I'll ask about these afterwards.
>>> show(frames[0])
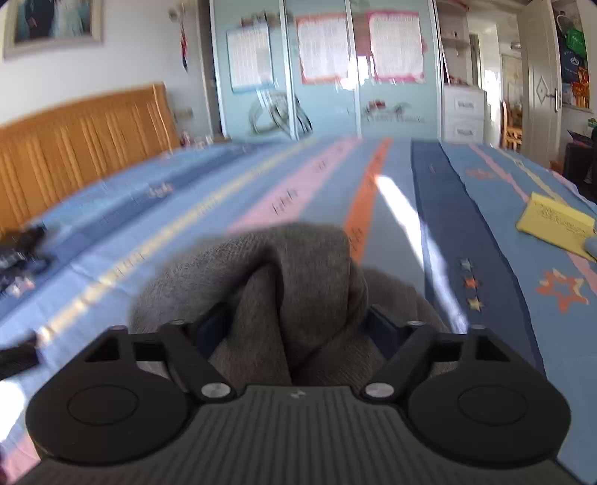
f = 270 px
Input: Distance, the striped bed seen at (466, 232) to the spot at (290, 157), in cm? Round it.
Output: 82 cm.
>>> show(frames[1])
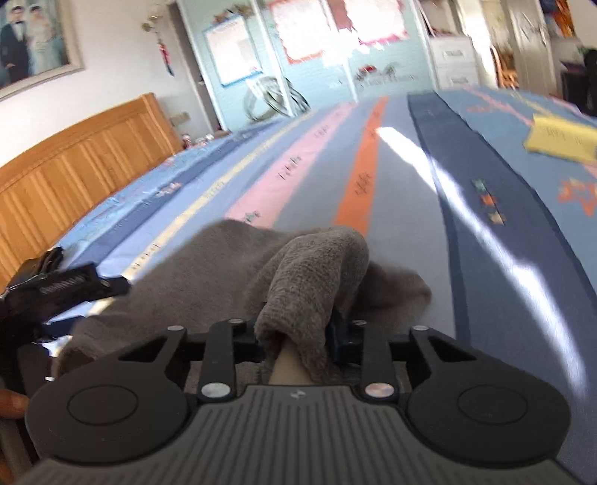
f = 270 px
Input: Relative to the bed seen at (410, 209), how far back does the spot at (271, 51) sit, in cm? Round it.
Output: 165 cm.
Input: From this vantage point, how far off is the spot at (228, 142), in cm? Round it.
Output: 150 cm.
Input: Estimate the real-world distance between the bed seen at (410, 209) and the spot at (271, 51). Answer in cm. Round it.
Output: 236 cm.
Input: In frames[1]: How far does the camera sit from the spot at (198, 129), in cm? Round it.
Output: 239 cm.
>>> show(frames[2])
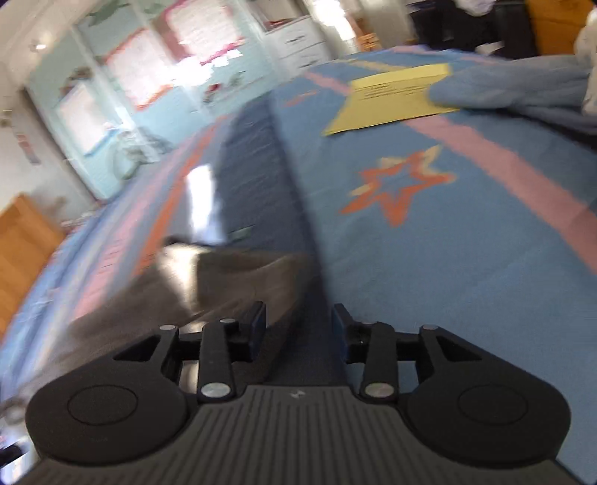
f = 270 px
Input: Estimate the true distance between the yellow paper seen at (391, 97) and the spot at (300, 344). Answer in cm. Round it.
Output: 43 cm.
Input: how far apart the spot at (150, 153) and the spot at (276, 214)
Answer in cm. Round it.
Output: 231 cm.
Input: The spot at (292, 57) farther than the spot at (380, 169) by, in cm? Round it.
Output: 160 cm.
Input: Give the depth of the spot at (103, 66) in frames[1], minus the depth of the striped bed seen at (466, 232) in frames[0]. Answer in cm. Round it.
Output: 85 cm.
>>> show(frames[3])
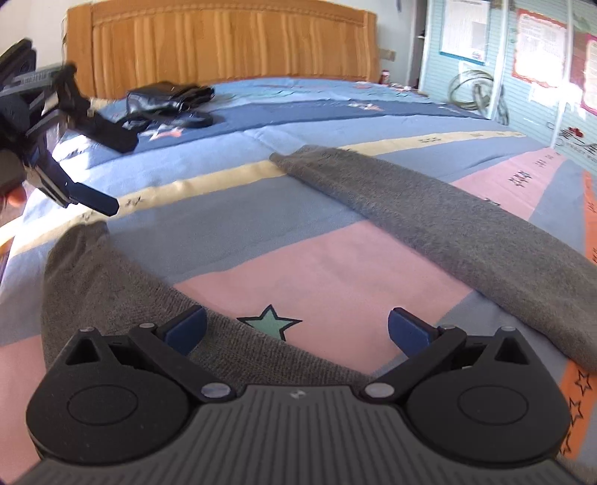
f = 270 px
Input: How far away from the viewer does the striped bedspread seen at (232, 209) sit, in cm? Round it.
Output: 30 cm.
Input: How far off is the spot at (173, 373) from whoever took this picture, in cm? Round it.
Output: 6 cm.
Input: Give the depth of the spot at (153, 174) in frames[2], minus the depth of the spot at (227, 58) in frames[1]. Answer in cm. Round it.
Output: -110 cm.
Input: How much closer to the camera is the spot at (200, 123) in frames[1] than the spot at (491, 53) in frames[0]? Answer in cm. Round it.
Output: 51 cm.
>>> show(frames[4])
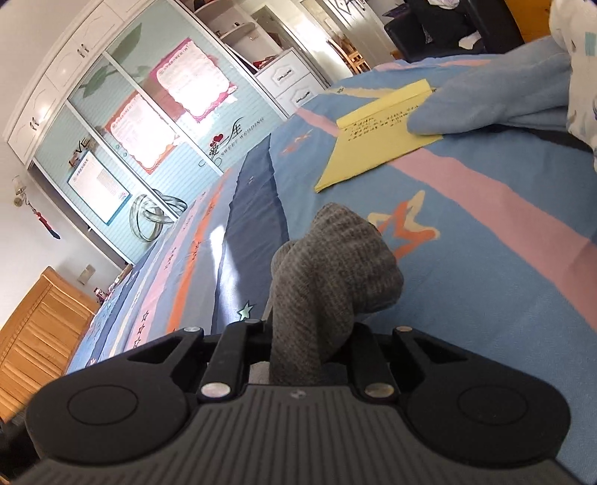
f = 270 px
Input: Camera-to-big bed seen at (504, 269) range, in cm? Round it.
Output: 15 cm.
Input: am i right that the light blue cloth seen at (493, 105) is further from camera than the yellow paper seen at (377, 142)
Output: Nope.
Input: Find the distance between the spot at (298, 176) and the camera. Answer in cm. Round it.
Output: 55 cm.
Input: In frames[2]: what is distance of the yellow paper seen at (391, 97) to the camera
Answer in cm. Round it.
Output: 41 cm.
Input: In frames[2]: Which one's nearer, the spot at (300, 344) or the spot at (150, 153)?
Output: The spot at (300, 344).
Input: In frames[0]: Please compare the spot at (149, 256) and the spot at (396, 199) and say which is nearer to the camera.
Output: The spot at (149, 256).
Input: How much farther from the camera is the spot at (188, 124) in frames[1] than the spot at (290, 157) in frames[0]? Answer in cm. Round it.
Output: 112 cm.
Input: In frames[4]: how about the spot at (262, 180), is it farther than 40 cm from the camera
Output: Yep.
